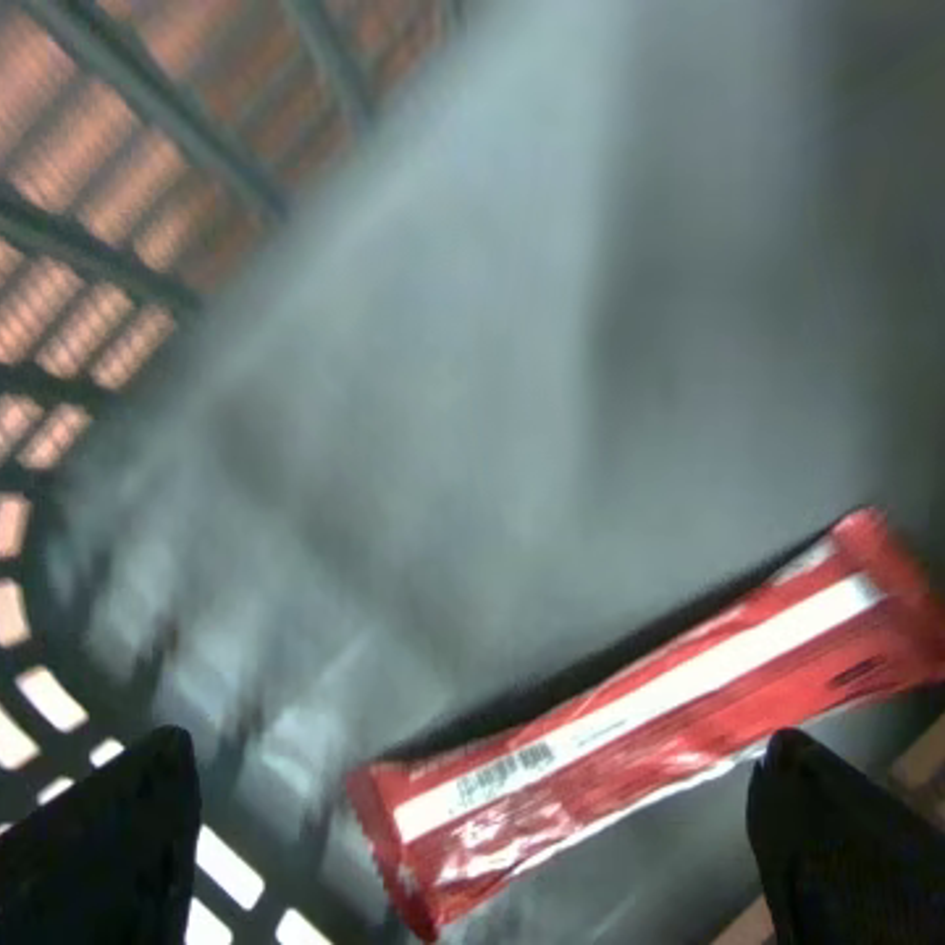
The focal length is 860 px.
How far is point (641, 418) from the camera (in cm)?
25.1
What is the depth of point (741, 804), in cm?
24.8
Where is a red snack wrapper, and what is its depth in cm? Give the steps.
Location: (838, 633)
Opposite edges: (376, 861), (924, 584)
Apparent size = √((924 − 376)² + (861 − 584)²) = 614 px
True size ≈ 17.3 cm
Distance = focal length × true size / apparent size = 860 × 17.3 / 614 = 24.2 cm
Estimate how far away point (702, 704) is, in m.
0.231
